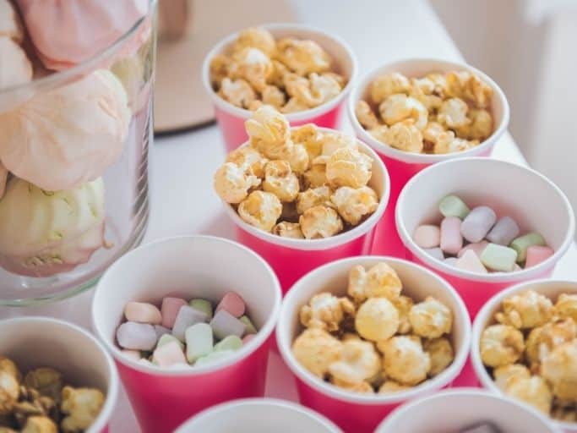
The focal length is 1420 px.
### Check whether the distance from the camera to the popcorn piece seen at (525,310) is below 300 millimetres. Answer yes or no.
No

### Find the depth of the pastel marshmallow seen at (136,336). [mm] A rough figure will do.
Approx. 597 millimetres

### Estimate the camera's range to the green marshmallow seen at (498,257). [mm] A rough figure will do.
Approx. 632 millimetres

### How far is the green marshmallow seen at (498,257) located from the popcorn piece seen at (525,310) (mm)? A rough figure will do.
Approx. 56 millimetres

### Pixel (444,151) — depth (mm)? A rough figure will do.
Approx. 670 millimetres

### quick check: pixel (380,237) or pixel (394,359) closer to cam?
Pixel (394,359)

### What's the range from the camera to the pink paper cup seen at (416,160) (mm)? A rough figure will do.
Approx. 661 millimetres

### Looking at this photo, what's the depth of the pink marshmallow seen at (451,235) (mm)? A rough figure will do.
Approx. 646 millimetres

